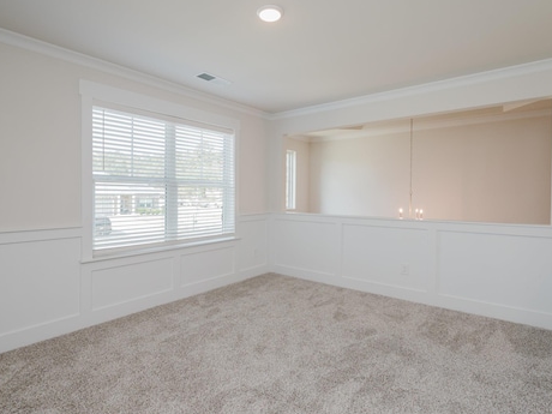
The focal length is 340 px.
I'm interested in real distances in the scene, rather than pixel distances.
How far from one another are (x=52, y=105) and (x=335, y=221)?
3365 mm

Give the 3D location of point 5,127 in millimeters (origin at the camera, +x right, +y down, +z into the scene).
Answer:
(-2063, -599, 2603)

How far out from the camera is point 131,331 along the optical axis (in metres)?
2.94

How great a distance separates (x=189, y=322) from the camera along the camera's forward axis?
10.4 ft

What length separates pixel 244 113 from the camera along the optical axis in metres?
4.77

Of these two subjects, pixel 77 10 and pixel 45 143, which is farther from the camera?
pixel 45 143

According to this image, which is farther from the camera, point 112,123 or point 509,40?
point 112,123

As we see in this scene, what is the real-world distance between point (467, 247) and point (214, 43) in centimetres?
315

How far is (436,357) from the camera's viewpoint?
249cm

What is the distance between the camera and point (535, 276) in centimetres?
314

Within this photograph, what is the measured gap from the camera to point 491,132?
5198 millimetres

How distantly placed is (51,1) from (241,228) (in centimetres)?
317

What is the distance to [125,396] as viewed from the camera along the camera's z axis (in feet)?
6.46

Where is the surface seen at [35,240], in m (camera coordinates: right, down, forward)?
(-1.96, 0.28, 2.74)

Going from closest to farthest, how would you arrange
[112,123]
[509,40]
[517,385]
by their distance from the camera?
[517,385], [509,40], [112,123]

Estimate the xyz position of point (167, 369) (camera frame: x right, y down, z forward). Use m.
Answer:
(-0.75, 1.12, 2.29)

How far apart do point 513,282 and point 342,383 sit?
7.28 ft

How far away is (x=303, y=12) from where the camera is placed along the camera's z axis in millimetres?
2292

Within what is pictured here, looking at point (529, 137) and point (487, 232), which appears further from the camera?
point (529, 137)

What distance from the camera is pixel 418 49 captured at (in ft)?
9.32

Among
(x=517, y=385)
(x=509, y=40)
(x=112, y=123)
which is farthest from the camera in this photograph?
(x=112, y=123)

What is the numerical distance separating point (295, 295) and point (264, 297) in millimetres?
377

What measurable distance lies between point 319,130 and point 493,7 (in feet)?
8.66
